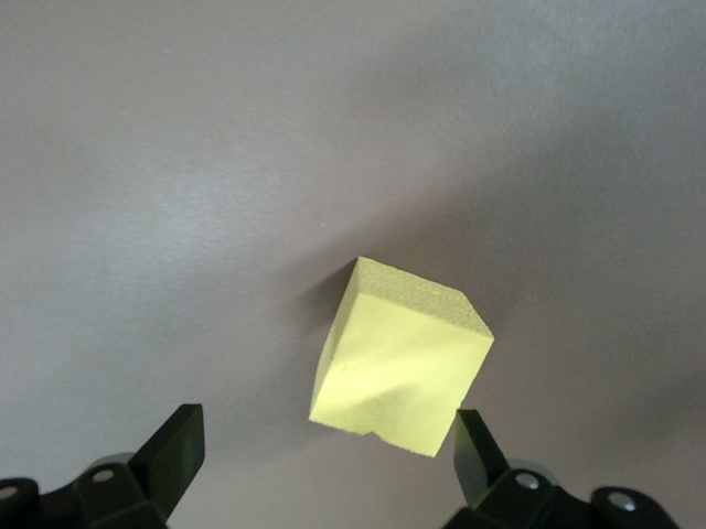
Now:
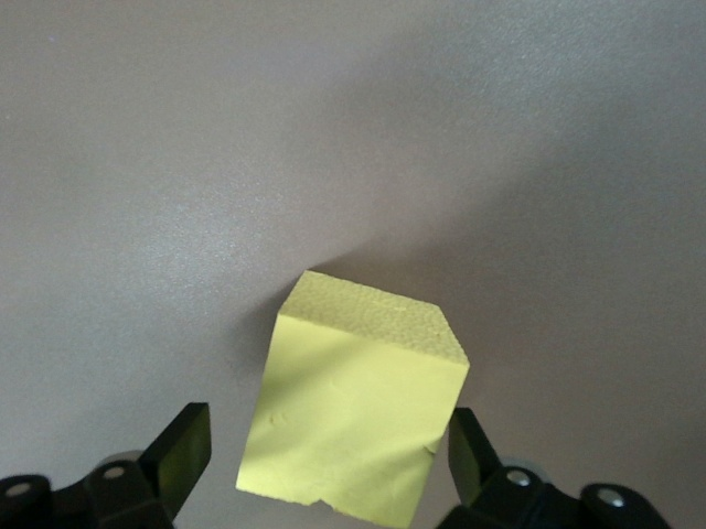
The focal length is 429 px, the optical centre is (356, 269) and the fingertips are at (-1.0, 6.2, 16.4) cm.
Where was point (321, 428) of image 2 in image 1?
[379, 378]
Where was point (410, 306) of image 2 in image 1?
[443, 291]
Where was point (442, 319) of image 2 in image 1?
[468, 303]
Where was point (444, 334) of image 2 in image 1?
[472, 314]
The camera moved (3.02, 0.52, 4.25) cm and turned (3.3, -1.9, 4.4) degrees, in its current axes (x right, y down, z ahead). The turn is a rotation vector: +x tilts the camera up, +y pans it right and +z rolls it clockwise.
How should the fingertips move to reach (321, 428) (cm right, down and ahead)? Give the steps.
Match in image 1: (379, 378)
Lens distortion: small
Without the rotation = (379, 378) rotated by (-3.3, 1.9, -4.4) degrees = (403, 402)
Parallax in x = 403 - 321 = 82 px
Pixels from centre = 403 - 356 = 47 px
Depth = (focal length × move right - pixels from centre × move ahead) / parallax = (429 × 3.02 - 47 × 4.25) / 82 = (1295.58 - 199.75) / 82 = 1095.83 / 82 = 13.4 cm
Right of the camera = (x - centre x) × depth / focal length = (321 - 356) × 13.4 / 429 = -1.1 cm
Down from the camera = (y - centre y) × depth / focal length = (428 - 269) × 13.4 / 429 = 5.0 cm
Offset = (right, down, depth) - fingertips = (-1.1, 5.0, 13.4) - (-1.0, 6.2, 16.4) = (-0.1, -1.2, -3.0) cm
Between the fingers? maybe
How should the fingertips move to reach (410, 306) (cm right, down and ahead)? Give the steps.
Match in image 1: (443, 291)
Lens distortion: small
Without the rotation = (443, 291) rotated by (-3.3, 1.9, -4.4) degrees = (461, 309)
Parallax in x = 461 - 410 = 51 px
Pixels from centre = 461 - 356 = 105 px
Depth = (focal length × move right - pixels from centre × move ahead) / parallax = (429 × 3.02 - 105 × 4.25) / 51 = (1295.58 - 446.25) / 51 = 849.33 / 51 = 16.7 cm
Right of the camera = (x - centre x) × depth / focal length = (410 - 356) × 16.7 / 429 = 2.1 cm
Down from the camera = (y - centre y) × depth / focal length = (306 - 269) × 16.7 / 429 = 1.4 cm
Offset = (right, down, depth) - fingertips = (2.1, 1.4, 16.7) - (-1.0, 6.2, 16.4) = (3.1, -4.8, 0.3) cm
Between the fingers? no
